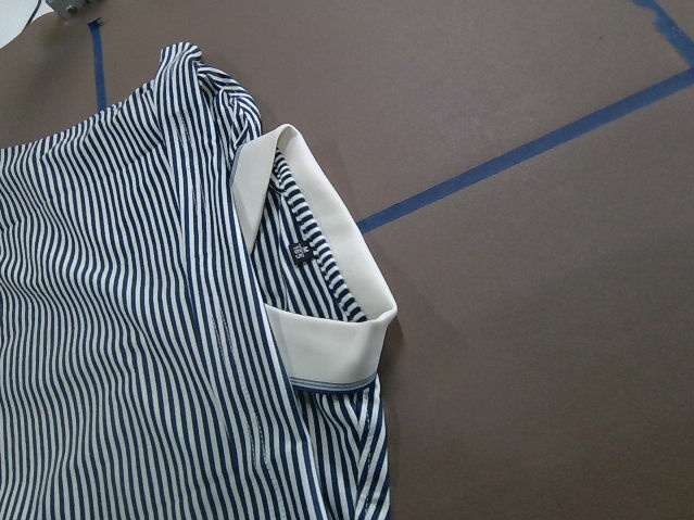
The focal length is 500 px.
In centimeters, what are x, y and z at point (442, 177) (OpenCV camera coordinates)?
(5.9, -5.1, 31.1)

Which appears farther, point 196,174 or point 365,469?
point 196,174

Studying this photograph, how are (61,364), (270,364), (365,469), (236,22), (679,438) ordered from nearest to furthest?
(679,438) → (365,469) → (270,364) → (61,364) → (236,22)

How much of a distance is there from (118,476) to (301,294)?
154 mm

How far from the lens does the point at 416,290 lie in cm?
29.0

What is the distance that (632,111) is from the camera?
28.6 centimetres

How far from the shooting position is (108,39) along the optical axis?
1.606 ft

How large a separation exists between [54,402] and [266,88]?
273mm

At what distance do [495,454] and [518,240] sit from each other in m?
0.114

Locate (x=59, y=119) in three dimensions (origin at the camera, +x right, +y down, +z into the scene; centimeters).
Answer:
(-26.9, -13.1, 46.9)

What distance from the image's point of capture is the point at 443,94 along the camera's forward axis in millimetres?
334

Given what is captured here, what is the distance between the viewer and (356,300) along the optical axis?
0.943 ft

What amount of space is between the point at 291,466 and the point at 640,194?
23.3 centimetres

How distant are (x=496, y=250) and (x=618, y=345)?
78 millimetres

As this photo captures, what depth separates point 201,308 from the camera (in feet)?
1.039

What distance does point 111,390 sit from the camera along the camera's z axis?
32.9 centimetres

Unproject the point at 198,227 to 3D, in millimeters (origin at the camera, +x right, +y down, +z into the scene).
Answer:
(-103, -23, 349)

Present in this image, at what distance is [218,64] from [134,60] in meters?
0.099

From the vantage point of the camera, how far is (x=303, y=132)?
0.364m

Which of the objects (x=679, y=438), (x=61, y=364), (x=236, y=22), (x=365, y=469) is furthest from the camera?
(x=236, y=22)

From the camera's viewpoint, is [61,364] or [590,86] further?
[61,364]

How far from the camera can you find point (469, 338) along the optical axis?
0.270 m
